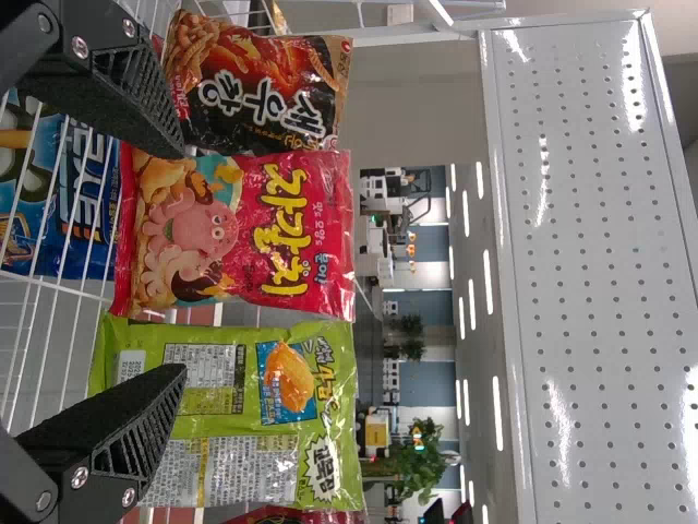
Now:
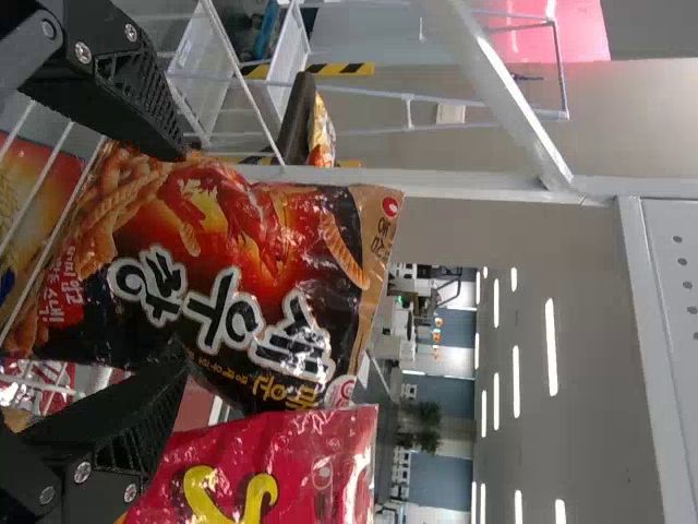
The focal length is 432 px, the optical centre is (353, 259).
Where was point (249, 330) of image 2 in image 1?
[279, 110]
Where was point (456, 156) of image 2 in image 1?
[409, 61]
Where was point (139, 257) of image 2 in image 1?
[214, 78]
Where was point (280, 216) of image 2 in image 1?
[287, 51]
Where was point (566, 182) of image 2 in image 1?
[447, 25]
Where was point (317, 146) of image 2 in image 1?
hidden
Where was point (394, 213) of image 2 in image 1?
[348, 50]
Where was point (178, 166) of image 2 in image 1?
[223, 29]
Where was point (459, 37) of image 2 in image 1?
out of view
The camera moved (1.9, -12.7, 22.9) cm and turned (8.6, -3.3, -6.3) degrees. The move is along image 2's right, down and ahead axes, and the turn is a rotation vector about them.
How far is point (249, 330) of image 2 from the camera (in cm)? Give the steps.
In image 1: (279, 110)
Lens distortion: small
Without the rotation = (279, 110) rotated by (-8.6, 3.3, 6.3) degrees = (319, 175)
Parallax in y = 175 - 330 = -155 px
Pixels from centre = 175 - 259 = -84 px
Depth = (focal length × move down - pixels from centre × move ahead) / parallax = (432 × (-12.7) - (-84) × 22.9) / (-155) = (-5486.4 - (-1923.6)) / (-155) = -3562.8 / (-155) = 23.0 cm
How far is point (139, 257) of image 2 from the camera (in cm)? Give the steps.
In image 1: (214, 78)
Lens distortion: small
Without the rotation = (214, 78) rotated by (-8.6, 3.3, 6.3) degrees = (263, 141)
Parallax in x = 263 - 139 = 124 px
Pixels from centre = 263 - 353 = -90 px
Depth = (focal length × move right - pixels from centre × move ahead) / parallax = (432 × 1.9 - (-90) × 22.9) / 124 = (820.8 - (-2061)) / 124 = 2881.8 / 124 = 23.2 cm
